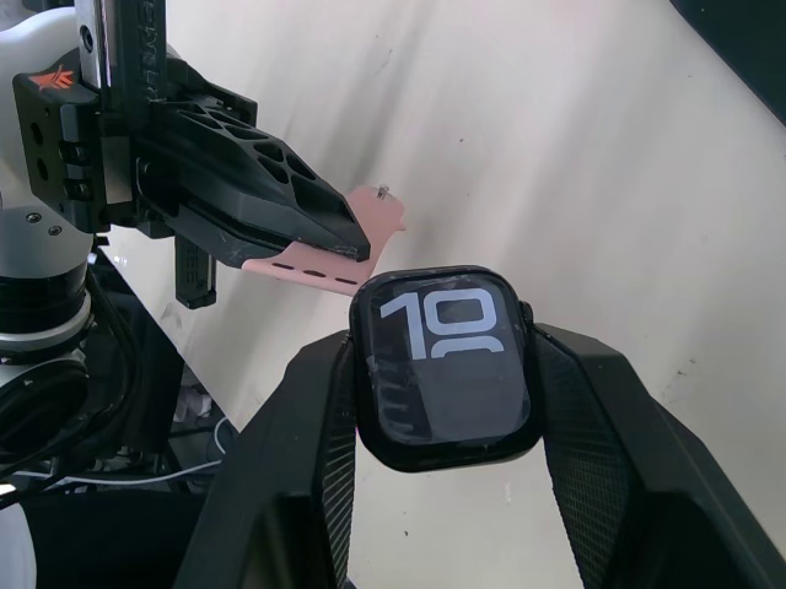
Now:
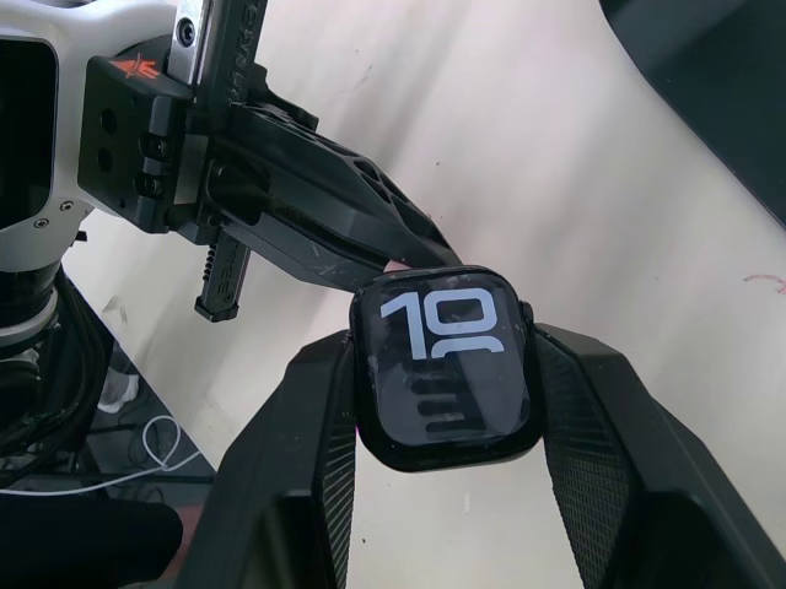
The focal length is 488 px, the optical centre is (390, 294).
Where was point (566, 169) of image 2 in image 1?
[550, 136]
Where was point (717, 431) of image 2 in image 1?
[711, 402]
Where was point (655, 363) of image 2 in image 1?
[644, 333]
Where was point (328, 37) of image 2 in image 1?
[325, 30]
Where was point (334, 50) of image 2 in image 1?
[331, 43]
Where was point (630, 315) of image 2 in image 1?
[617, 284]
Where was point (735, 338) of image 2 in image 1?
[727, 299]
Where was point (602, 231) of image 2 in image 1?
[587, 197]
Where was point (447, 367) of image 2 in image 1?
moved
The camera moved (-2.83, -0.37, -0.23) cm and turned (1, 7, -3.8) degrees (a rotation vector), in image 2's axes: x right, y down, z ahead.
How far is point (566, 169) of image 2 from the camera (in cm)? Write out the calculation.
In image 1: (550, 136)
Lens distortion: small
Corrected for the turn = (550, 136) rotated by (-1, -7, 3.8) degrees = (495, 159)
Shift in x = 495 − 566 = -71 px
Pixels from centre = 495 − 390 = 105 px
Depth = (focal length × move right − pixels from centre × move ahead) / shift = (488 × (-2.83) − 105 × (-0.23)) / (-71) = (-1381.04 − (-24.15)) / (-71) = -1356.89 / (-71) = 19.1 cm
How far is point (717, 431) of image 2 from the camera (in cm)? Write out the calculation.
In image 1: (711, 402)
Lens distortion: small
Corrected for the turn = (711, 402) rotated by (-1, -7, 3.8) degrees = (625, 421)
Shift in x = 625 − 717 = -92 px
Pixels from centre = 625 − 390 = 235 px
Depth = (focal length × move right − pixels from centre × move ahead) / shift = (488 × (-2.83) − 235 × (-0.23)) / (-92) = (-1381.04 − (-54.05)) / (-92) = -1326.99 / (-92) = 14.4 cm
